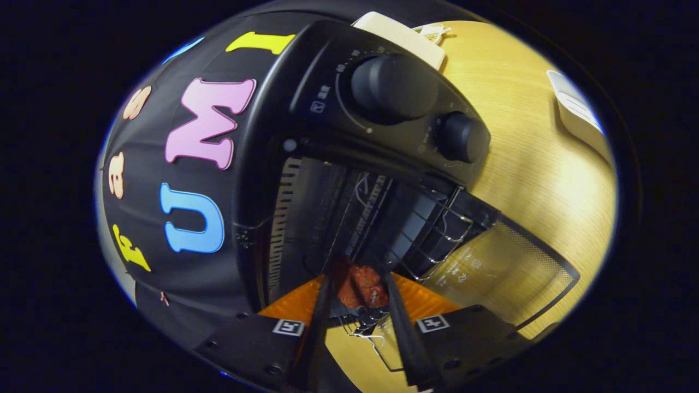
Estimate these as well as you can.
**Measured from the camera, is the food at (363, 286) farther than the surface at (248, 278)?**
Yes.

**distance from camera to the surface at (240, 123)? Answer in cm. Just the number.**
44.1

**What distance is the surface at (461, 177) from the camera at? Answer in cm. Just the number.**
12.0

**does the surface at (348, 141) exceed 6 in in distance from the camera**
No.

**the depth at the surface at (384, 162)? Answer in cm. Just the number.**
8.4

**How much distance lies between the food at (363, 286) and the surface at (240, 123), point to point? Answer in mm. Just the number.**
625

